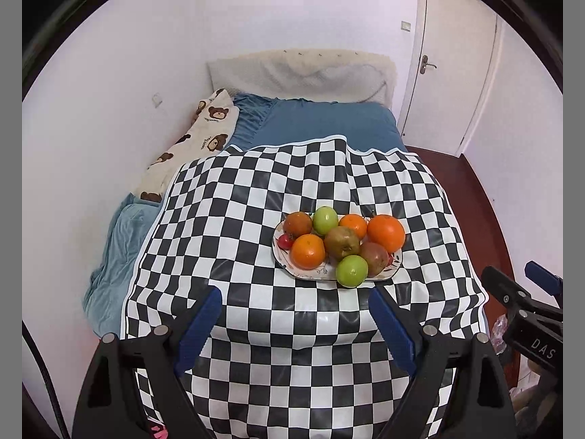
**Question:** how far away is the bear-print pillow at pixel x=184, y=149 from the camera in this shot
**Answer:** About 109.9 centimeters from the camera.

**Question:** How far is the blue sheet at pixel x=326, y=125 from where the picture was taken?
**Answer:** Around 125.1 centimeters.

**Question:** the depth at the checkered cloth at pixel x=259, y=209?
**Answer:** Maybe 44.7 centimeters.

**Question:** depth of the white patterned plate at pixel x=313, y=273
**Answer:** About 38.8 centimeters.

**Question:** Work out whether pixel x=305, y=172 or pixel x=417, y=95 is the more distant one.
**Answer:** Pixel x=417, y=95, I'd say.

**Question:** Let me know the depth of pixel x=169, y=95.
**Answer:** It's about 100.5 centimeters away.

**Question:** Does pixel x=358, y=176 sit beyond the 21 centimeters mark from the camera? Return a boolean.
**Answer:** true

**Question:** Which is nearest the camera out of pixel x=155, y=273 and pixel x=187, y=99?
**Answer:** Going with pixel x=155, y=273.

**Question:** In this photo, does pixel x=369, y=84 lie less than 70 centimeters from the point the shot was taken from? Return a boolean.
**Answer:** false

